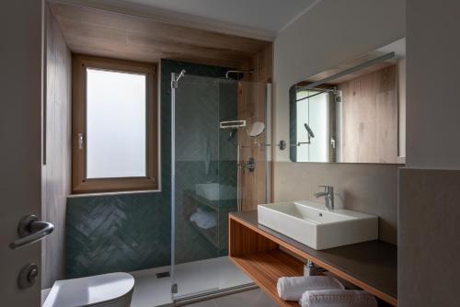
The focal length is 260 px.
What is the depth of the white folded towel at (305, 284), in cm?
142.7
